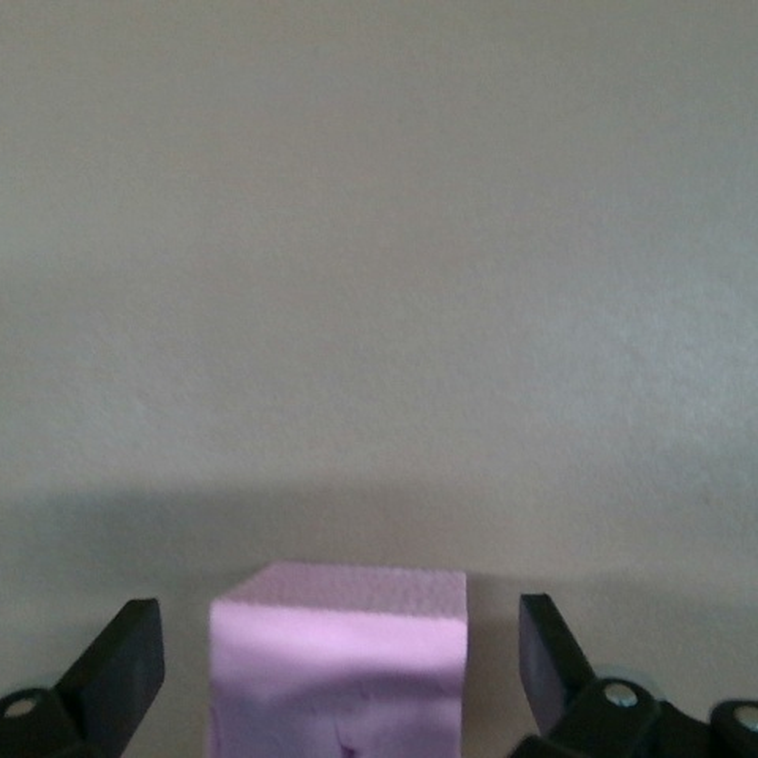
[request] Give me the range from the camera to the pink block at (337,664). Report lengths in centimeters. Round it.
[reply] 13 centimeters
